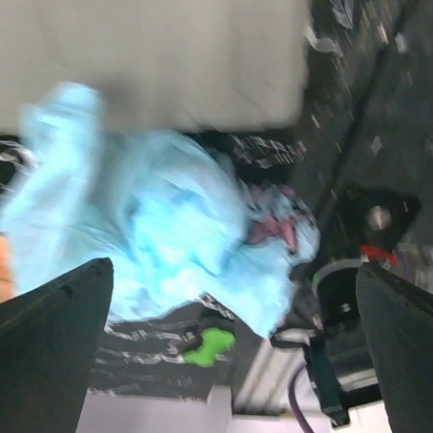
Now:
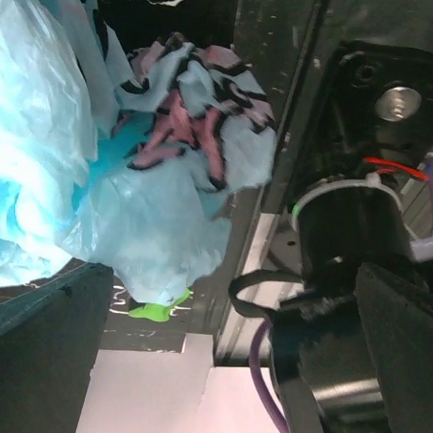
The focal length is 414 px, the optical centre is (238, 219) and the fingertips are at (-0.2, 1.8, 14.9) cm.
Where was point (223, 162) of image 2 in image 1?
[296, 242]
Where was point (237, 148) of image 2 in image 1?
[303, 235]
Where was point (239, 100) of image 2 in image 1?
[302, 211]
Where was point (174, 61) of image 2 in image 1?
[270, 193]
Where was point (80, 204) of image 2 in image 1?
[229, 263]
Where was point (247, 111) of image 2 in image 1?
[307, 216]
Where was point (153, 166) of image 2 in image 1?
[262, 246]
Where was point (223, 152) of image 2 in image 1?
[296, 237]
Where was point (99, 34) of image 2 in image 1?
[237, 182]
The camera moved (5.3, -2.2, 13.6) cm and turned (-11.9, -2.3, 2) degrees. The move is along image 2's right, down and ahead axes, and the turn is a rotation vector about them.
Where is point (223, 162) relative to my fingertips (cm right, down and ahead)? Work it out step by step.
In image 1: (296, 242)
Lens distortion: small
With the camera's turn undone = (296, 242) rotated by (11.9, 2.3, -2) degrees = (313, 153)
Shift in x = 313 − 223 = 90 px
Pixels from centre = 313 − 238 = 75 px
Depth = (focal length × move right − pixels from centre × move ahead) ÷ shift = (414 × 5.3 − 75 × 13.6) ÷ 90 = (2194.2 − 1020) ÷ 90 = 1174.2 ÷ 90 = 13.0 cm
Right of the camera = (x − centre x) × depth ÷ focal length = (223 − 238) × 13.0 ÷ 414 = -0.5 cm
Down from the camera = (y − centre y) × depth ÷ focal length = (162 − 219) × 13.0 ÷ 414 = -1.8 cm
Offset = (right, down, depth) − fingertips = (-0.5, -1.8, 13.0) − (-0.2, 1.8, 14.9) = (-0.3, -3.6, -1.9) cm
Would closing now pinch that exact spot? no
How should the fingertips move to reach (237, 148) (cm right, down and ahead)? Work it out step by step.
In image 1: (303, 235)
Lens distortion: small
With the camera's turn undone = (303, 235) rotated by (11.9, 2.3, -2) degrees = (320, 145)
Shift in x = 320 − 237 = 83 px
Pixels from centre = 320 − 238 = 82 px
Depth = (focal length × move right − pixels from centre × move ahead) ÷ shift = (414 × 5.3 − 82 × 13.6) ÷ 83 = (2194.2 − 1115.2) ÷ 83 = 1079 ÷ 83 = 13.0 cm
Right of the camera = (x − centre x) × depth ÷ focal length = (237 − 238) × 13.0 ÷ 414 = 0.0 cm
Down from the camera = (y − centre y) × depth ÷ focal length = (148 − 219) × 13.0 ÷ 414 = -2.2 cm
Offset = (right, down, depth) − fingertips = (0.0, -2.2, 13.0) − (-0.2, 1.8, 14.9) = (0.2, -4.0, -1.9) cm
Would closing now pinch that exact spot? no
